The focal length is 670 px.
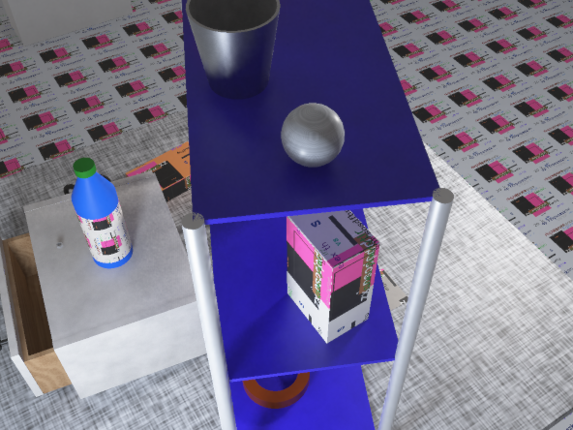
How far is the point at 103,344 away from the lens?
3.451 ft

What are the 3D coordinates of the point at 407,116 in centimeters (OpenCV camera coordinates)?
(12.3, -10.0, 68.3)

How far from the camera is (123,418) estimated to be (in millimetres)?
1115

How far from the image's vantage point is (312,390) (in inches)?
44.71

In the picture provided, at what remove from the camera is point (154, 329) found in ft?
3.535

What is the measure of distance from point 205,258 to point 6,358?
731mm

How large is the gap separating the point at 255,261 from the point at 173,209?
0.514m

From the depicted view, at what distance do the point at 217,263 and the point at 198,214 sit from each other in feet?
1.133

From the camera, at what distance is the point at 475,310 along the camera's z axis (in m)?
1.243

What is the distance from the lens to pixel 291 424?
1.097 meters

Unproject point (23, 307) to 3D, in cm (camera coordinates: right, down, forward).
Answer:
(-44.2, 15.6, 115.3)

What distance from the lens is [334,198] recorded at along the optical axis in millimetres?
611

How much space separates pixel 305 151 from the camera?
0.600 m

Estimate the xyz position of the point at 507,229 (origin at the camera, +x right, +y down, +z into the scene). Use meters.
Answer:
(0.456, 0.029, 1.370)

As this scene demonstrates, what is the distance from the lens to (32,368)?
1068 millimetres

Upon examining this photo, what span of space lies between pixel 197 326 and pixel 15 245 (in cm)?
37.0

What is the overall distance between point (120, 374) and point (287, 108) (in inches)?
25.22
